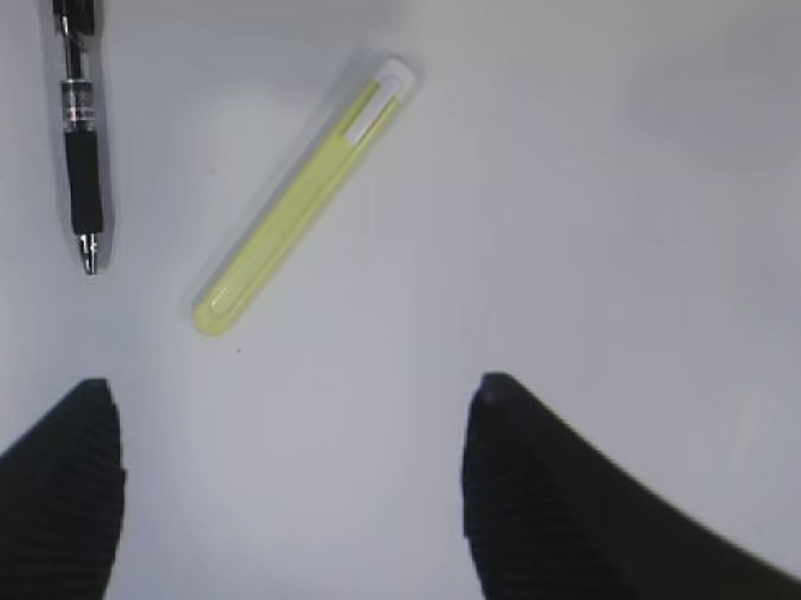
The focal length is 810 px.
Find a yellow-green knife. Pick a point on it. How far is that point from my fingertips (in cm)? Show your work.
Where the fingertips would meet: at (290, 399), depth ≈ 12.1 cm
Yellow-green knife: at (305, 194), depth ≈ 30.8 cm
Forward = object depth − fingertip depth = 30.8 − 12.1 = 18.7 cm
Right of the fingertips ≈ 0.4 cm
Down from the fingertips ≈ -3.9 cm
Distance = √(forward² + right² + down²) = √(18.7² + 0.4² + (-3.9)²) = 19.1 cm
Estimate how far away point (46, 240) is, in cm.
31.2
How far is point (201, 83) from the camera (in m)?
0.310
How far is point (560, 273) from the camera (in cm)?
32.4
